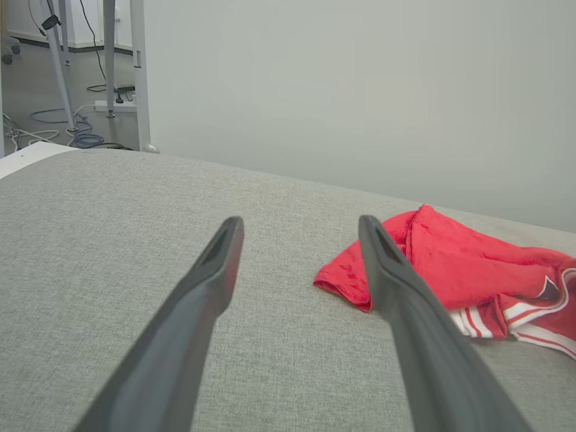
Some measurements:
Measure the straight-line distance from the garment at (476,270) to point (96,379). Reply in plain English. The actual distance between the garment at (476,270) and point (96,379) is close to 12.7 inches.
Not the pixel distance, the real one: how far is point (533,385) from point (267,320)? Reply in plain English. The 3D distance between point (533,385) and point (267,320) comes to 8.6 inches.
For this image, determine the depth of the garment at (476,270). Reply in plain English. Seen from the camera, the garment at (476,270) lies at a depth of 11.1 inches.
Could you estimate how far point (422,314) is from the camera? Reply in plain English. The range from the camera to point (422,314) is 2.6 inches.
